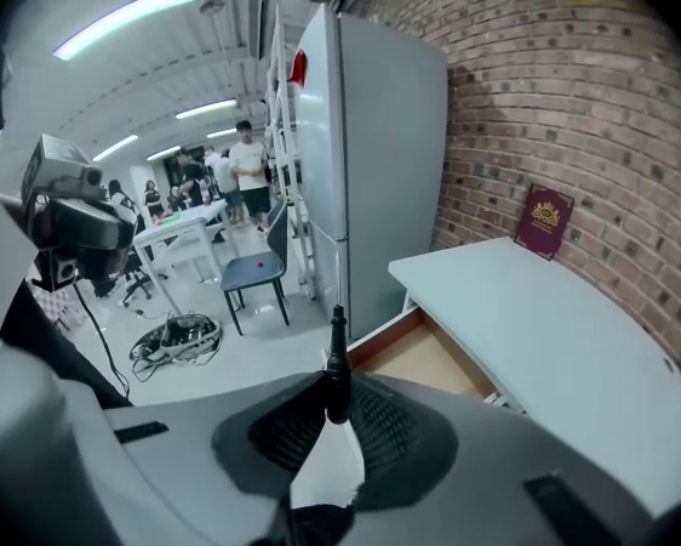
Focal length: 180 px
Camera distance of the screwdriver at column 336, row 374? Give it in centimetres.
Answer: The screwdriver at column 336, row 374 sits about 10.5 centimetres away.
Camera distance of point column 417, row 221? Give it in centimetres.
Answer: Point column 417, row 221 sits about 81.0 centimetres away.
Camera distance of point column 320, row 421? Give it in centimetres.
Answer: Point column 320, row 421 sits about 9.5 centimetres away.
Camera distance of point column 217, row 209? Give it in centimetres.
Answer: Point column 217, row 209 sits about 123.9 centimetres away.
